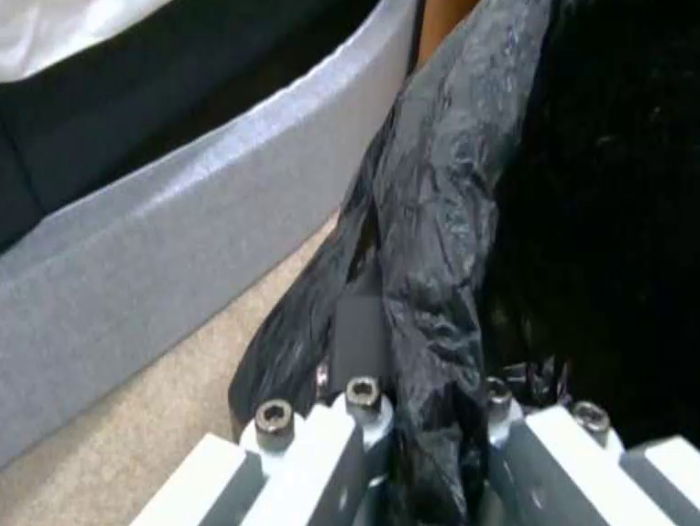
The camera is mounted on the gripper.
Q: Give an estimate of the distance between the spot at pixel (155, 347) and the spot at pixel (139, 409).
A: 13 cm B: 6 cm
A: B: 6 cm
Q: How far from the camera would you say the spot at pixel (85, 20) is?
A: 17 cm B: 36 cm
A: B: 36 cm
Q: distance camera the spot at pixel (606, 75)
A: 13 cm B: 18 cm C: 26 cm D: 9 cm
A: B: 18 cm
